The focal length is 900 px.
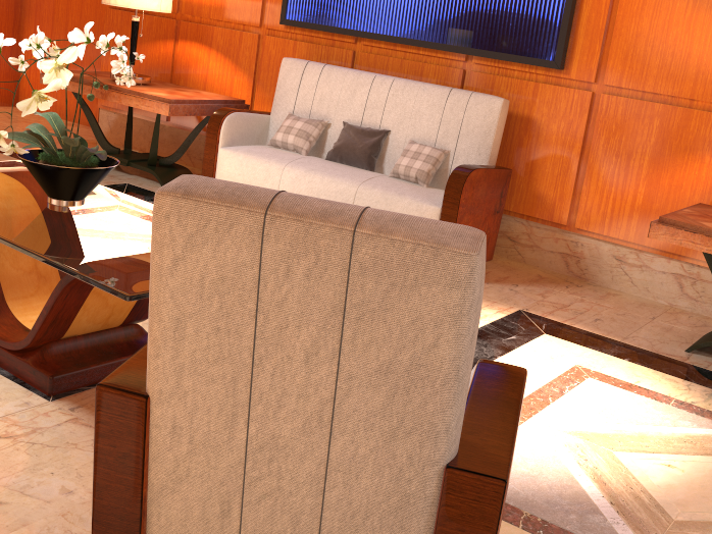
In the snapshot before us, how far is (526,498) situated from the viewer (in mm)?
2607

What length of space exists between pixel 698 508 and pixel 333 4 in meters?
3.95

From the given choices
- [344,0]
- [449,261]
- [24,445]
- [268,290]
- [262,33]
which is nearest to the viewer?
[449,261]

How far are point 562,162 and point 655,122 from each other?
553 mm

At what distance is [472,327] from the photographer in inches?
55.7

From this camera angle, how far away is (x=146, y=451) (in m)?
1.64

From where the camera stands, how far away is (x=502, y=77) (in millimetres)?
5117

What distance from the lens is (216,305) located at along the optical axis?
1.50 m

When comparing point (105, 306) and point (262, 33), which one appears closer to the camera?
point (105, 306)

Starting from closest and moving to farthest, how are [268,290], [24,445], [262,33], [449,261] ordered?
[449,261]
[268,290]
[24,445]
[262,33]

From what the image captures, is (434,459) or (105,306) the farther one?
(105,306)

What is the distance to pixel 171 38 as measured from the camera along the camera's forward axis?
21.5 ft

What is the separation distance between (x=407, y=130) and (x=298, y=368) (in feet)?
12.5

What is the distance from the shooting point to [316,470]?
5.12 feet

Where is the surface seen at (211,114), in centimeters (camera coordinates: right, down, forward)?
(-92, -98, 574)

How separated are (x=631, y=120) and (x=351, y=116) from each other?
1628 millimetres

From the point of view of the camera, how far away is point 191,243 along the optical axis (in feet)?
4.80

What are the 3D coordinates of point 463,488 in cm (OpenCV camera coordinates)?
(18, 36, 150)

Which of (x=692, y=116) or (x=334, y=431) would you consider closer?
(x=334, y=431)

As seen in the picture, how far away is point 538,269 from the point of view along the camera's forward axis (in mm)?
5162

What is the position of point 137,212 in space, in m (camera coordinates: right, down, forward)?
(-0.76, -0.19, 3.14)

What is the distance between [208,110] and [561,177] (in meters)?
2.25

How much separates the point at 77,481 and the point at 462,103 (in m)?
3.27
